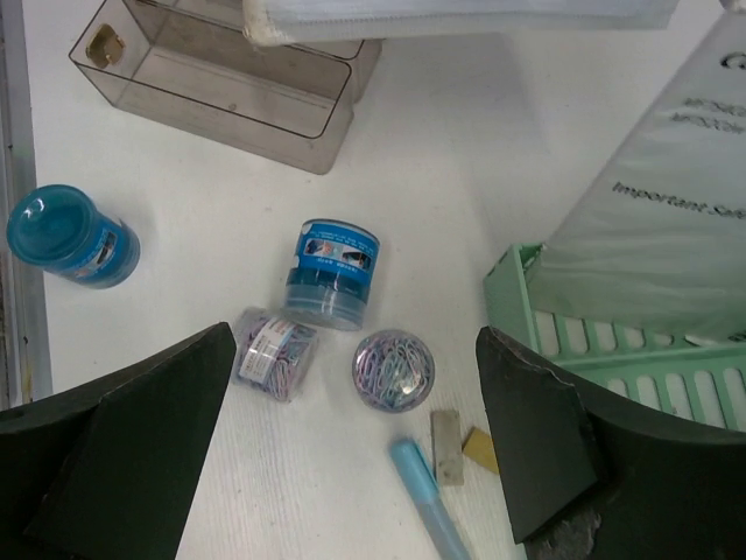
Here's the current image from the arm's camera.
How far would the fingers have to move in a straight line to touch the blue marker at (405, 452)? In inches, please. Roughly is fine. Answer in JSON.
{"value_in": 9}
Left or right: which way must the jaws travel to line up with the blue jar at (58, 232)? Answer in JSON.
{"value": "left"}
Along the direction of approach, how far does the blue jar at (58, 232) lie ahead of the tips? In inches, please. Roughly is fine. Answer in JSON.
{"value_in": 6}
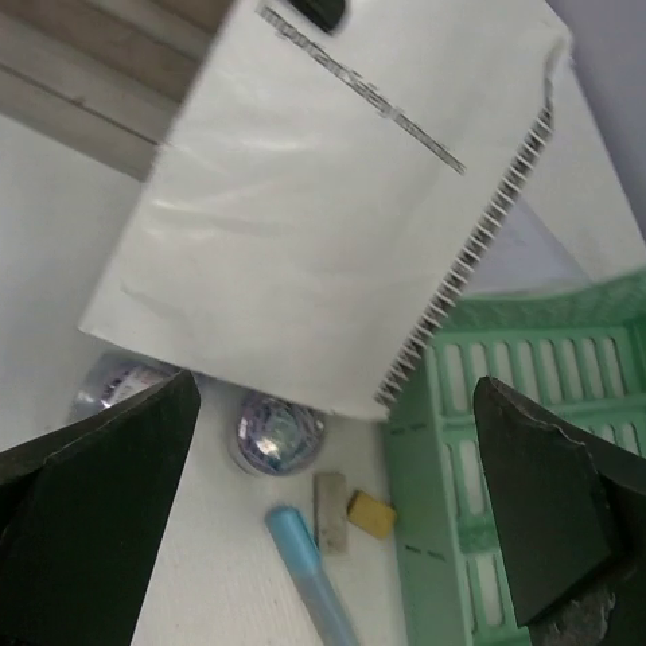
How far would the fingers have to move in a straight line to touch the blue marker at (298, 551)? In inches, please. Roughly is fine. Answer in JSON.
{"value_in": 9}
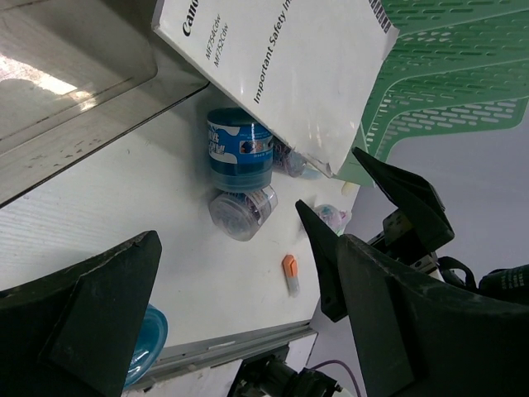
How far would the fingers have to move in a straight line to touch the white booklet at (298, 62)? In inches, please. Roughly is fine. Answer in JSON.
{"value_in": 7}
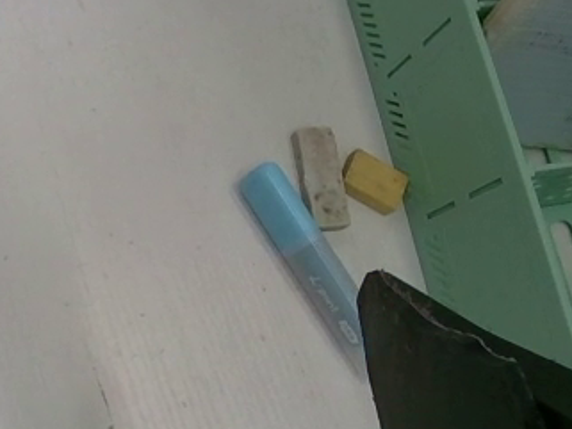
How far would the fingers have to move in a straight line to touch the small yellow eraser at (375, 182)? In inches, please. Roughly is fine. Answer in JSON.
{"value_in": 9}
